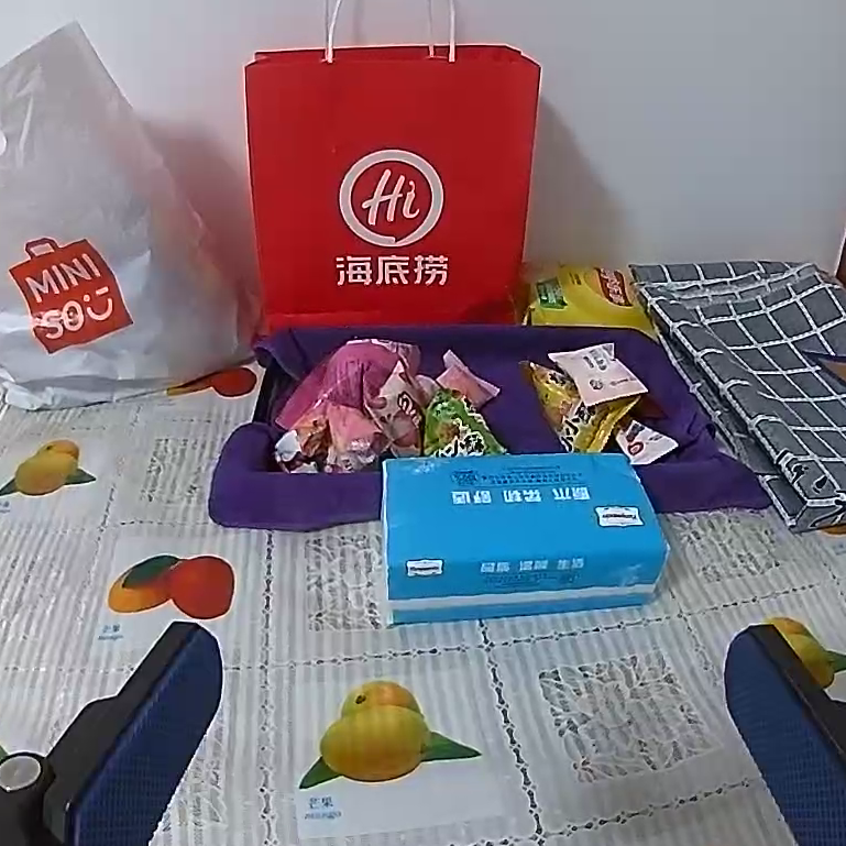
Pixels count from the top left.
Can I get the width of the blue tissue pack, in mm?

~93 mm

Compute the real length of the blue tissue pack. Measure in mm.

~153 mm

Which lies at a shorter distance from the camera: the blue tissue pack or the grey checked cloth?

The blue tissue pack

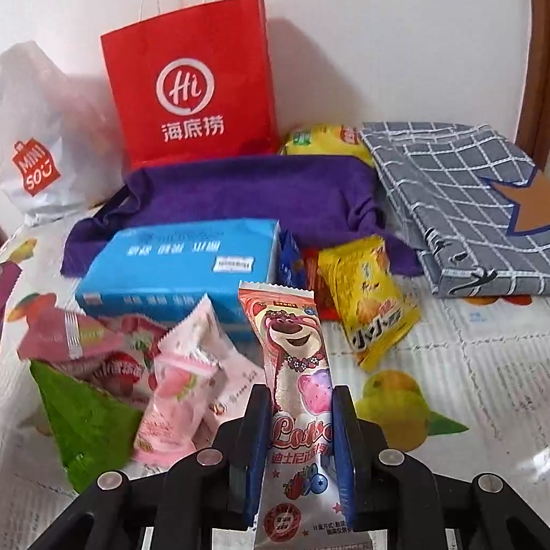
Can I get the width of the yellow snack at x=374, y=313, in mm?

~44 mm

Which lies at a shorter distance from the camera: the green packet or the blue tissue pack?

The green packet

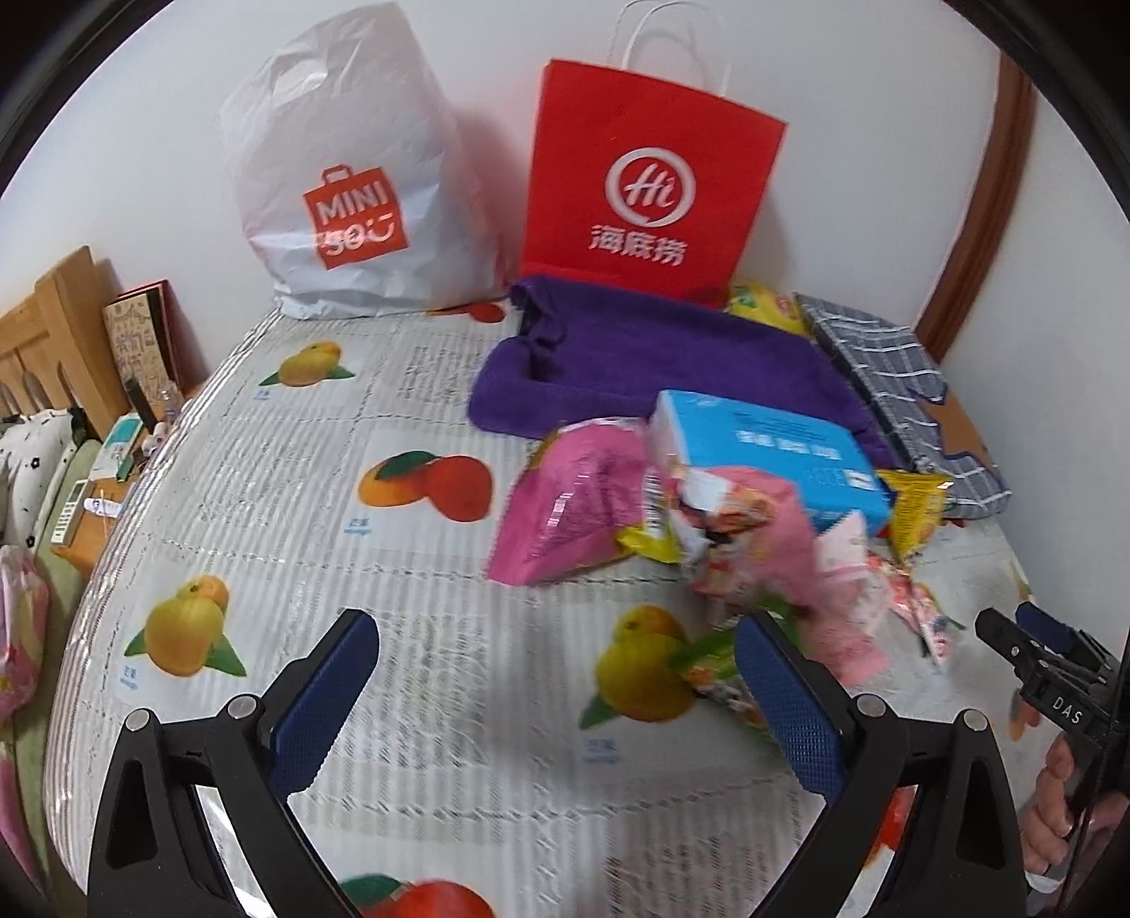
Can I get the width of the magenta snack bag at x=578, y=492, in mm?

~64 mm

Which lies at a shorter distance from the camera: the magenta snack bag at x=578, y=492 or the blue tissue pack?

The magenta snack bag

